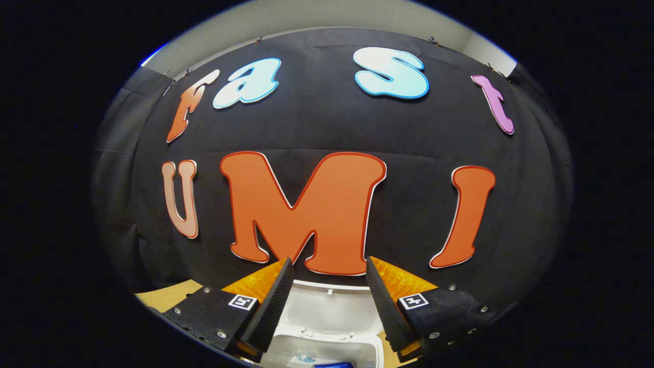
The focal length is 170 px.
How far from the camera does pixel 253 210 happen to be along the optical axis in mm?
317

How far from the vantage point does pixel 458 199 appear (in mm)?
276

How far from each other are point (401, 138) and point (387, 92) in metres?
0.127

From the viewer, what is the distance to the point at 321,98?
11.76 inches

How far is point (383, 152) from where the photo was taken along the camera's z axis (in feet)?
0.940

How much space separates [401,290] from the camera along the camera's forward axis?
80mm

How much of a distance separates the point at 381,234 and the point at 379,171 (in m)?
0.143

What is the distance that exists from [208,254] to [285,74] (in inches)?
25.35

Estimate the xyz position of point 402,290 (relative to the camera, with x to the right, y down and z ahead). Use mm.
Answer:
(49, 76, 79)

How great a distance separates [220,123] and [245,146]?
12.7 centimetres

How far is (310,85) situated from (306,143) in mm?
169

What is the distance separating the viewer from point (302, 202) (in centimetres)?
30.3

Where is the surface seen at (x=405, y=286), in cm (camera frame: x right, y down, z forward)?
(5.2, 7.6, 8.2)

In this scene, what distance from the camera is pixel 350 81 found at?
0.955 feet

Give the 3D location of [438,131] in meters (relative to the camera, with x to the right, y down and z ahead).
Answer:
(0.234, -0.137, 0.270)

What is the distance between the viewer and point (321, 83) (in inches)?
11.79

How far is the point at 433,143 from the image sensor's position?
0.899 feet

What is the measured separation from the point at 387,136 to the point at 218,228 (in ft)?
1.547
